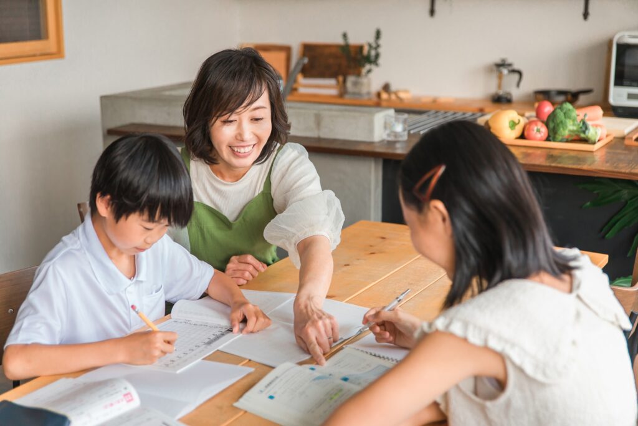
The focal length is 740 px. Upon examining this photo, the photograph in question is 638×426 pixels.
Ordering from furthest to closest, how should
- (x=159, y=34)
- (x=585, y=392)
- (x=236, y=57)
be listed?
1. (x=159, y=34)
2. (x=236, y=57)
3. (x=585, y=392)

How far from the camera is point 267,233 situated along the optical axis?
1831mm

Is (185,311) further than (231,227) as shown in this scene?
No

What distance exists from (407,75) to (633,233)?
8.16 ft

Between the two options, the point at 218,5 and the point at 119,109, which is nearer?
the point at 119,109

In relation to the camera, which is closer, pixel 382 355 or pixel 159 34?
pixel 382 355

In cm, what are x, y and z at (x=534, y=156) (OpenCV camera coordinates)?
(82, -22, 279)

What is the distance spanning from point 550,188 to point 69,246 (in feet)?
6.21

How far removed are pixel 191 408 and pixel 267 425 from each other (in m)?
0.13

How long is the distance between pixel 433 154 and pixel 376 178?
1.98 meters

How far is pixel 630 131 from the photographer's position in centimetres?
322

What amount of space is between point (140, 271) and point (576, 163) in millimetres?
1736

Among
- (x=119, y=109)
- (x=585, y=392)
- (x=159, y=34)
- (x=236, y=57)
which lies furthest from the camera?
(x=159, y=34)

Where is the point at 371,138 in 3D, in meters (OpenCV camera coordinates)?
(0.22, -0.31, 3.09)

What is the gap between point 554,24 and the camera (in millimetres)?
4406

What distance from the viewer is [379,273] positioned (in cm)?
183

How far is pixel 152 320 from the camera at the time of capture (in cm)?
160

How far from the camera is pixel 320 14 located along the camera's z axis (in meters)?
5.04

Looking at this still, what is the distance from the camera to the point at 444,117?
3914mm

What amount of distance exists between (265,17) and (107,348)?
426 centimetres

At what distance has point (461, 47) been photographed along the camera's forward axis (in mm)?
4691

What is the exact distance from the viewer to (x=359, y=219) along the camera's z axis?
311 cm

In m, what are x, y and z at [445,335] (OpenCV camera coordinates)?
(0.17, 0.16, 0.99)
